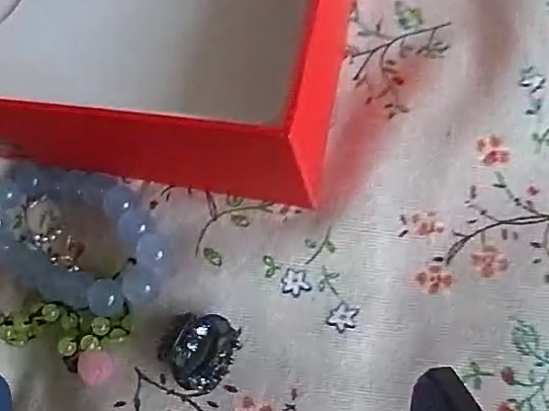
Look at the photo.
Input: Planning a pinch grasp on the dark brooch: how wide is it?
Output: about 0.021 m
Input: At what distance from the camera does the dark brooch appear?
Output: about 0.176 m
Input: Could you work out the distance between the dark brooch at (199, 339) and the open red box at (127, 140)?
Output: about 0.061 m
